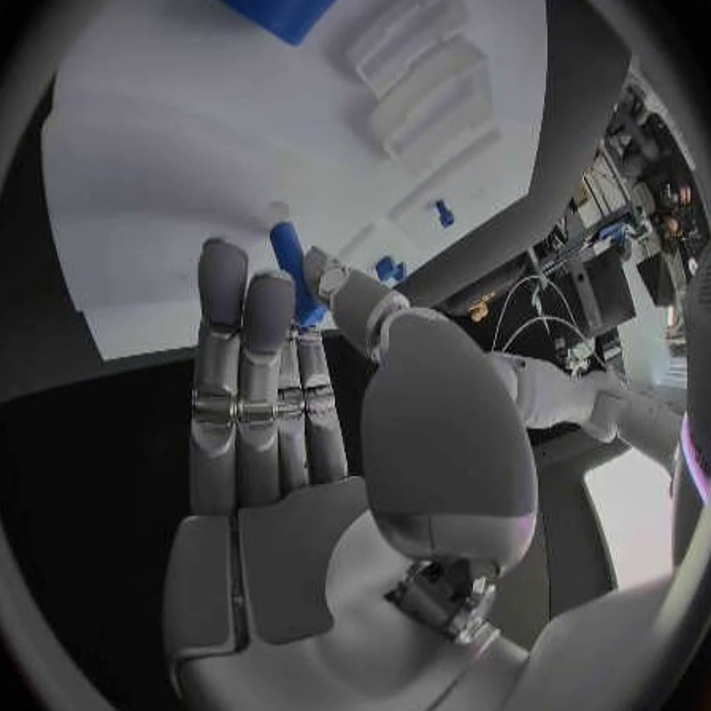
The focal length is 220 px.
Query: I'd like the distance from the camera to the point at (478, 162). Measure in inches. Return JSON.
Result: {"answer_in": 5.3}
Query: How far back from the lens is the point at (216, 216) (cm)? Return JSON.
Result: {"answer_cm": 9.3}
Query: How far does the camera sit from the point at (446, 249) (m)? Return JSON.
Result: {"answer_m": 0.307}
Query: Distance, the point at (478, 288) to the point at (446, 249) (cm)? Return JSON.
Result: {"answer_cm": 116.3}
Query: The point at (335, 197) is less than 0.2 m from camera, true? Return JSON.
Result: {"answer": true}
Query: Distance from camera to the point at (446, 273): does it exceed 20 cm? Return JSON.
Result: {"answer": true}
